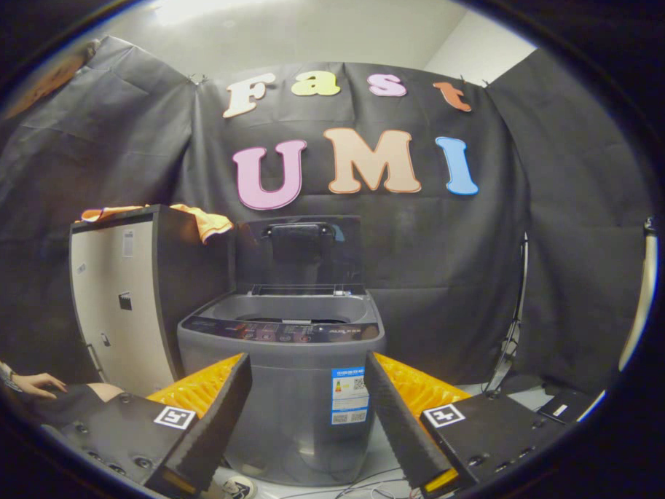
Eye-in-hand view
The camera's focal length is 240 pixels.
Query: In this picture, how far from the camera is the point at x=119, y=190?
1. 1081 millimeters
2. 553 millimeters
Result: 2. 553 millimeters
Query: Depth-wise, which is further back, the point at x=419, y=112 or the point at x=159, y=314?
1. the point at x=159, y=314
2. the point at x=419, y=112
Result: 2. the point at x=419, y=112
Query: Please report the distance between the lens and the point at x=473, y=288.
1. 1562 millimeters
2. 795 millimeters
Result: 2. 795 millimeters
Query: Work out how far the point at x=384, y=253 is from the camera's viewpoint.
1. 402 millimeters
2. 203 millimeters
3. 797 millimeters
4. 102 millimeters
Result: 3. 797 millimeters
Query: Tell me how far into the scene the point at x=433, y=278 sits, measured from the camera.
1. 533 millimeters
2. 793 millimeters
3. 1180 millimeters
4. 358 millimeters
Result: 2. 793 millimeters
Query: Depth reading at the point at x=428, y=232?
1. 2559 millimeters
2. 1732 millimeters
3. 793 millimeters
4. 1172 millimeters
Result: 3. 793 millimeters
